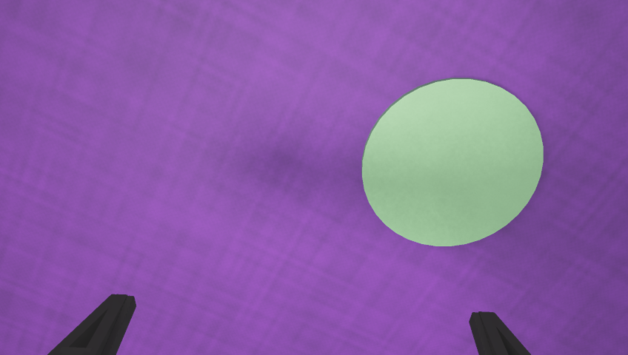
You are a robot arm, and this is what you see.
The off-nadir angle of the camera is 22°.
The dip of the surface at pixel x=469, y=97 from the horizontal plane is 0°.
